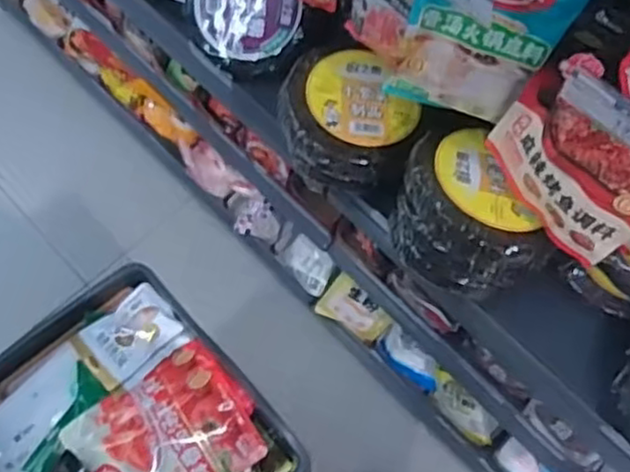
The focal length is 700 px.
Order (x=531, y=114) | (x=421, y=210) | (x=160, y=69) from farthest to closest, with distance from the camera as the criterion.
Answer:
1. (x=160, y=69)
2. (x=421, y=210)
3. (x=531, y=114)

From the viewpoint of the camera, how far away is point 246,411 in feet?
3.40

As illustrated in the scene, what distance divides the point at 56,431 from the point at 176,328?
0.23 metres

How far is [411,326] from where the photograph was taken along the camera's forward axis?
1.26m

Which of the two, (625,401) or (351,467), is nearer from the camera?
(625,401)

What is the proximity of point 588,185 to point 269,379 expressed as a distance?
99.3cm

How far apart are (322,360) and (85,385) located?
0.56 m

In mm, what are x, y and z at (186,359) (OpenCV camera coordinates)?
(-202, 195, 1107)

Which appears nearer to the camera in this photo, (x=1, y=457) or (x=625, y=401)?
(x=625, y=401)

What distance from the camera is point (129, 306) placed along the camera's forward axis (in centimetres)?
114.5

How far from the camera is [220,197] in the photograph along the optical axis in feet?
5.09

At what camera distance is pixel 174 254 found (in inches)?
68.75

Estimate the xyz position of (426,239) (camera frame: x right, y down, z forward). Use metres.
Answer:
(0.140, 0.005, 0.873)

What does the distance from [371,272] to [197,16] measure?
0.52 m

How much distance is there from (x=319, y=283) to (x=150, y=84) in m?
0.54

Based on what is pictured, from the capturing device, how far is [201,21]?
109.0 cm

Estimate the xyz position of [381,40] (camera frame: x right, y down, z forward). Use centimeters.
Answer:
(8.3, -24.1, 85.3)

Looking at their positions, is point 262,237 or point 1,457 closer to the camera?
point 1,457

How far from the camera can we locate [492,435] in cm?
130.4

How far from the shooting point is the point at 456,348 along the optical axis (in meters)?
1.19

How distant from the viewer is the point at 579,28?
0.60m

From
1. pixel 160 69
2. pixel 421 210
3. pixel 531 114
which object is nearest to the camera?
pixel 531 114

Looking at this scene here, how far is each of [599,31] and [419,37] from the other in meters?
0.19
